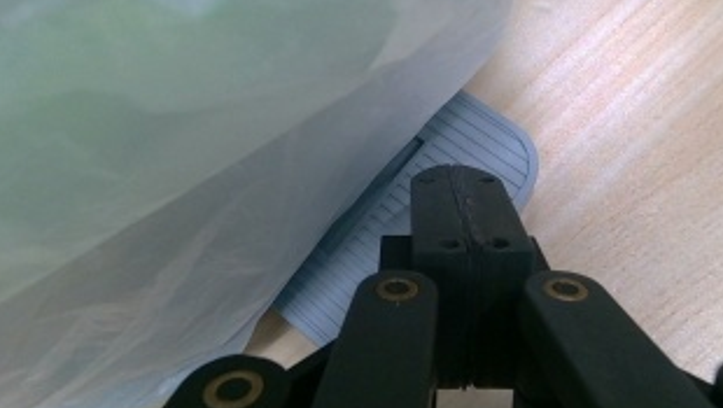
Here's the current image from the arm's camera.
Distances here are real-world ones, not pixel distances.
### Tell me the distance between pixel [243, 341] and pixel [602, 10].
12.3 cm

### Tell me the distance between pixel [588, 131] and pixel [719, 26].
4.4 cm

### Tell me the distance between pixel [693, 357] and pixel [488, 257].
5.9 cm

### I want the one farther from the camera, pixel [693, 357] or pixel [488, 257].
pixel [693, 357]

### Tell me how far into the scene pixel [719, 26] sits, measured from the camera.
11.8 cm

### Pixel [602, 10]: less than 20 cm from camera? (yes/no)
yes

### In this picture, how far from the camera is pixel [243, 341]?
10.9 cm

